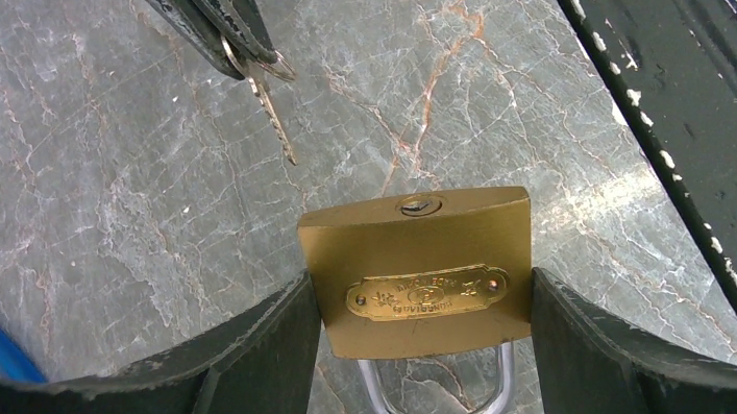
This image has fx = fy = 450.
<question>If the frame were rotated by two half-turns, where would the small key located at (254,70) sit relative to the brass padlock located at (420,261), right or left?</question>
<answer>left</answer>
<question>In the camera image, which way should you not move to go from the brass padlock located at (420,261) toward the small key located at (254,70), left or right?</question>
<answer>right</answer>
